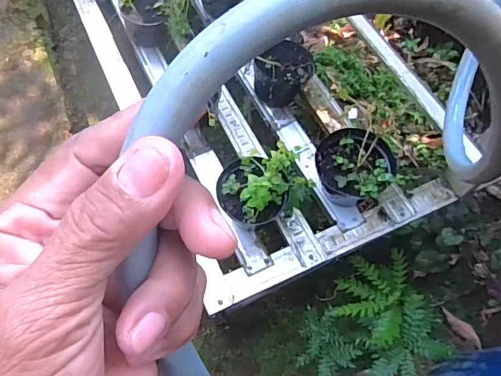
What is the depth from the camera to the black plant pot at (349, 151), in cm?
106.7
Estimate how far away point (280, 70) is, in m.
1.164
